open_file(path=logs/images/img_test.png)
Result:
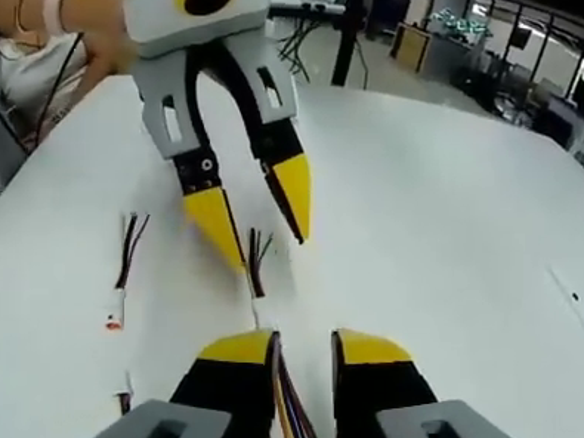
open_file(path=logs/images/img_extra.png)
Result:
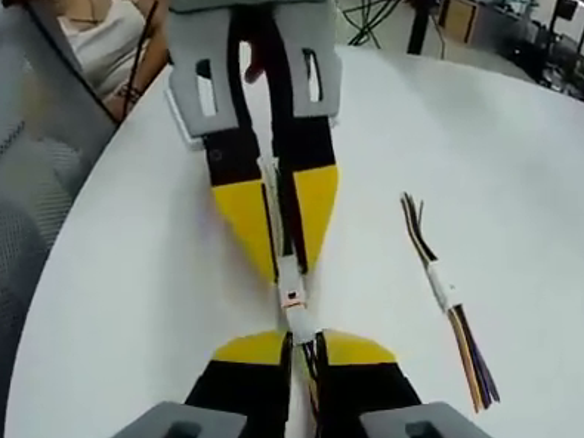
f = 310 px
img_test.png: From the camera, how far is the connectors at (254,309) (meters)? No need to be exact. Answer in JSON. {"answer_m": 0.18}
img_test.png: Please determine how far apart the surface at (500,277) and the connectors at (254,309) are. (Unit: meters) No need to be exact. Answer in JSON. {"answer_m": 0.22}
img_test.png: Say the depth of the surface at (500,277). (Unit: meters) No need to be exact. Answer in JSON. {"answer_m": 0.24}
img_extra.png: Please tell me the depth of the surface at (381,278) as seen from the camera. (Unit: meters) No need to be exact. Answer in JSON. {"answer_m": 0.18}
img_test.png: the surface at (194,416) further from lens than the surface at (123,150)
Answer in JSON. {"answer": false}
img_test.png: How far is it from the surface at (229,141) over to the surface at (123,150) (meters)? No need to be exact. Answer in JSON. {"answer_m": 0.12}
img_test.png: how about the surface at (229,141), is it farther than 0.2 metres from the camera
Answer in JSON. {"answer": true}
